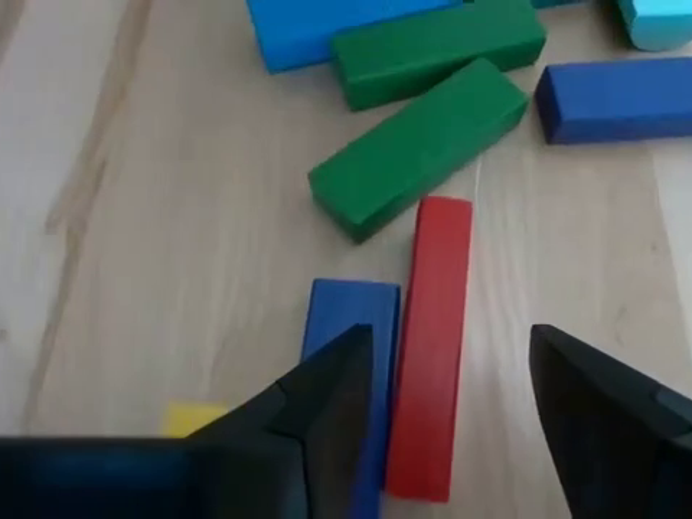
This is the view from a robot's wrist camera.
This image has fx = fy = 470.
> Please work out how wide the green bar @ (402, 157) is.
1.0 inches.
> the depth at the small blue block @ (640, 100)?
6.2 inches.
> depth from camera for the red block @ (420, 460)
4.1 inches.
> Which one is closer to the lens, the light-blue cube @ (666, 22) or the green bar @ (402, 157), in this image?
The green bar.
